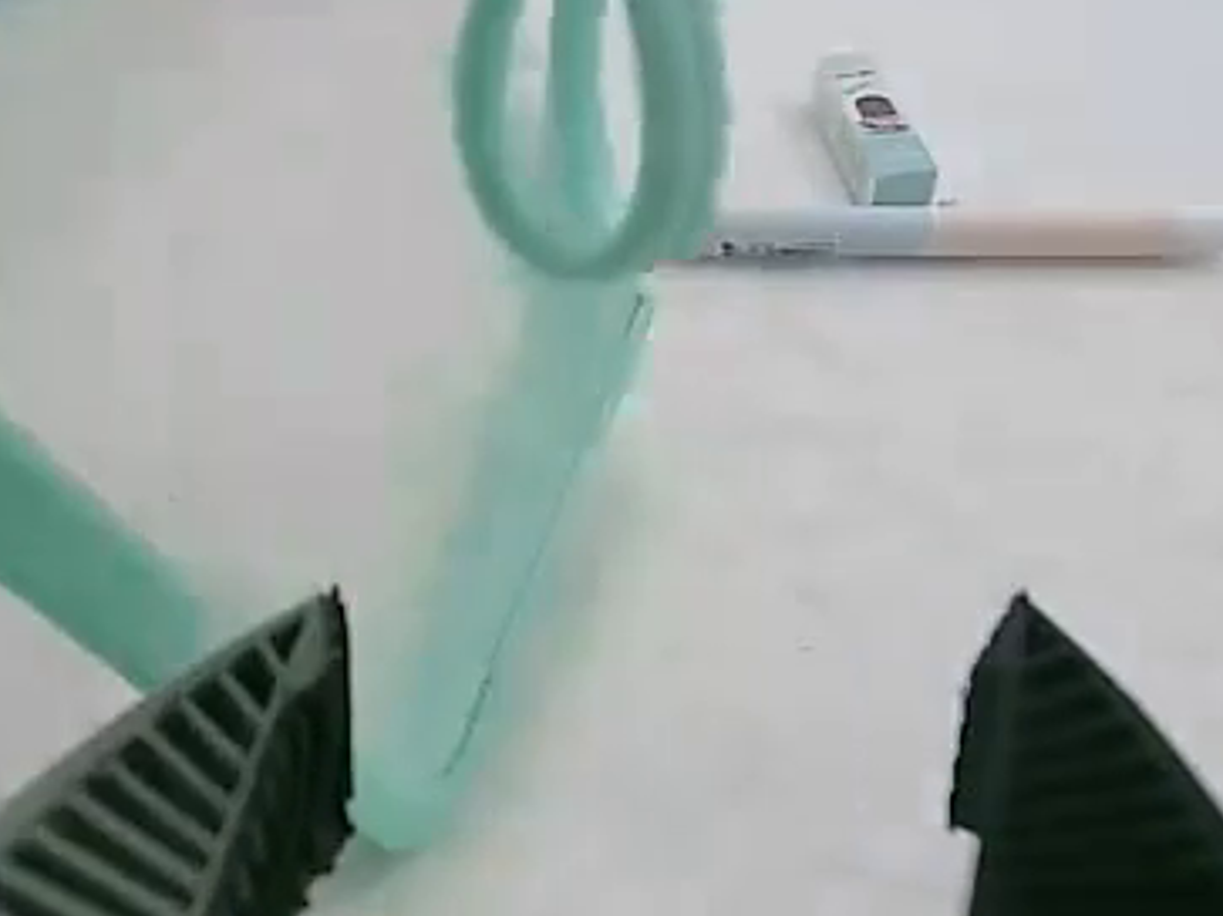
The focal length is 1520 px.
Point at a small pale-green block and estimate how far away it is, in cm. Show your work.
Pixel: (877, 136)
Endpoints: (828, 156), (904, 118)
Size in pixels = √((904 - 828)² + (156 - 118)²) = 85 px
Physical size ≈ 2.2 cm
Distance from the camera = focal length × physical size / size in pixels = 1520 × 2.2 / 85 = 39.3 cm
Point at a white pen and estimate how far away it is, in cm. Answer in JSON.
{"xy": [961, 237], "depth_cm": 37.4}
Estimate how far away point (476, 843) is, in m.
0.262
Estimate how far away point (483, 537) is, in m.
0.314
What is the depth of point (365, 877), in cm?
25.9
